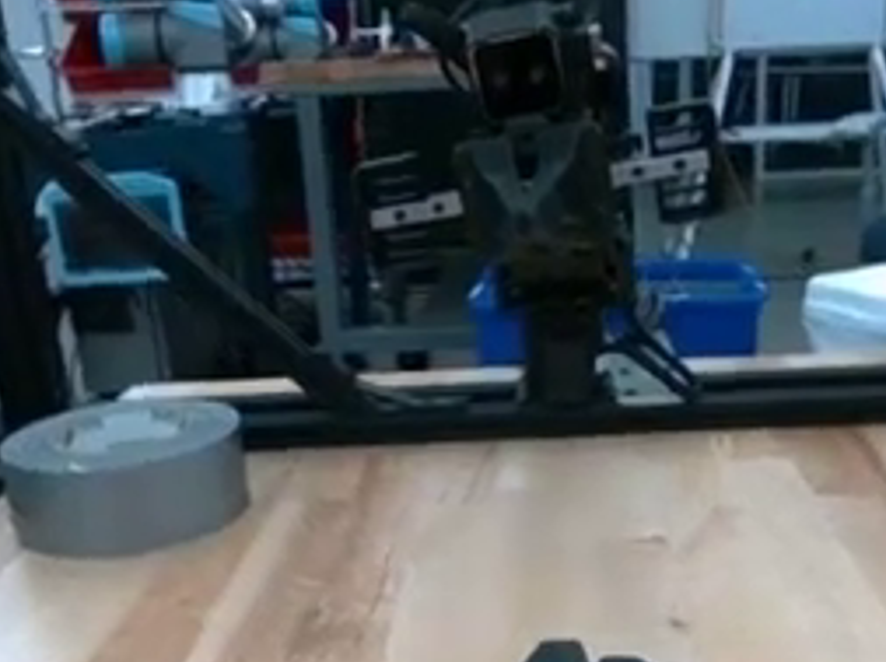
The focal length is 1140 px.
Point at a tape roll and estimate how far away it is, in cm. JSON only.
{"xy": [120, 474], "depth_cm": 59.3}
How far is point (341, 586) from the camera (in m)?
0.554
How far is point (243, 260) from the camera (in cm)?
251.3
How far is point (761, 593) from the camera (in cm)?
52.0
